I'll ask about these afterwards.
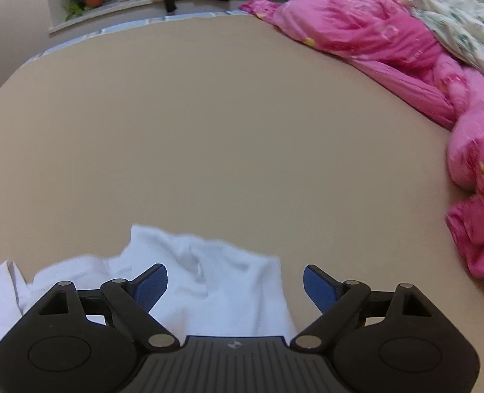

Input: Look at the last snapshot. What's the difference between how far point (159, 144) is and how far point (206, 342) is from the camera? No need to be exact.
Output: 30 centimetres.
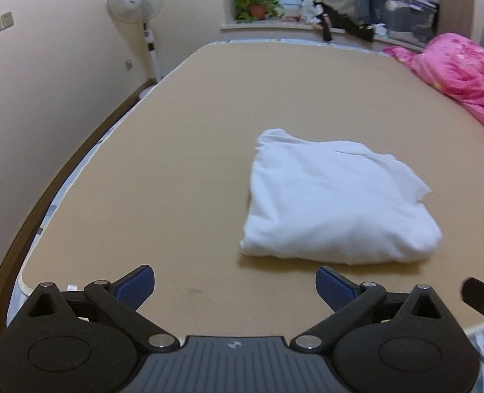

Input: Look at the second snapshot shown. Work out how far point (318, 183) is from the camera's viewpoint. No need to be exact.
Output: 35 centimetres.
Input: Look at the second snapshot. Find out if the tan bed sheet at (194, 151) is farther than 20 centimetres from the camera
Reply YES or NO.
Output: YES.
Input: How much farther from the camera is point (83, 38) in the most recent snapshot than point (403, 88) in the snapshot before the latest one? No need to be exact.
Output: 62 centimetres.
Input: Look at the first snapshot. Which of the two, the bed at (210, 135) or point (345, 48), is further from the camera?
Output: Point (345, 48).
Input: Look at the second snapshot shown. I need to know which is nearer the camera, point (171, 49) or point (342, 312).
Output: Point (342, 312).
